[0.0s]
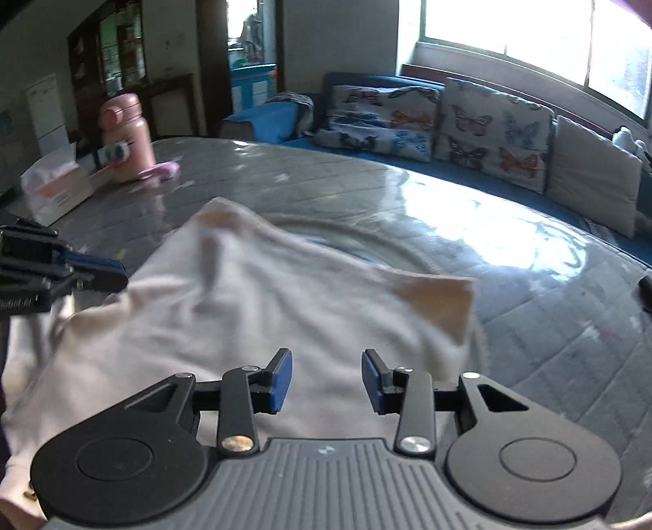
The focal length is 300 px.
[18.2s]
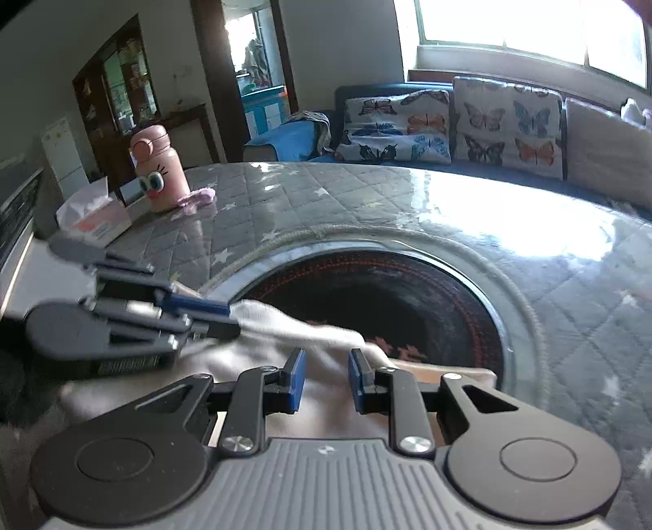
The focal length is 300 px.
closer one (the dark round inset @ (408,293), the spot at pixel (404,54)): the dark round inset @ (408,293)
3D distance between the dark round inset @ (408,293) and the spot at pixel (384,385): 165 mm
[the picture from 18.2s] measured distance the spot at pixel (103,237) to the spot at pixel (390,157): 1337 mm
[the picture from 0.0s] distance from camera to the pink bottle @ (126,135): 372 mm
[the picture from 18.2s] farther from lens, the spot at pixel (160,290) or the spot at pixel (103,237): the spot at pixel (103,237)
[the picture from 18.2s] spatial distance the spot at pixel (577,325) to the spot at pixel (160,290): 329 mm
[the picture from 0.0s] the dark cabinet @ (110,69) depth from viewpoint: 2490 mm
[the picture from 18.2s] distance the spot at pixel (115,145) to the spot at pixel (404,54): 3827 mm
